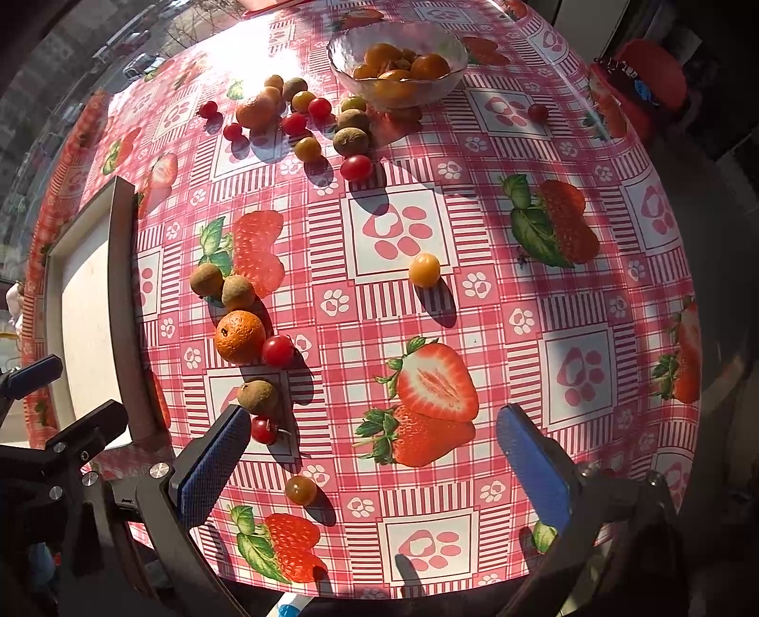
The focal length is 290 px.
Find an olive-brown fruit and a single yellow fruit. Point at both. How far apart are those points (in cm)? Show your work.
Olive-brown fruit: pixel (300, 490), depth ~ 17.4 cm
Single yellow fruit: pixel (424, 270), depth ~ 18.1 cm
Gap in the image plane ~ 17.0 cm
Depth gap = 18.1 - 17.4 = 0.7 cm
Distance = sqrt(gap in the image plane**2 + depth gap**2) = sqrt(17.0**2 + 0.7**2) = 17.0 cm
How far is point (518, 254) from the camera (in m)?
0.190
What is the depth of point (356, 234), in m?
0.204
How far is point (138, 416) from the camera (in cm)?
18.7
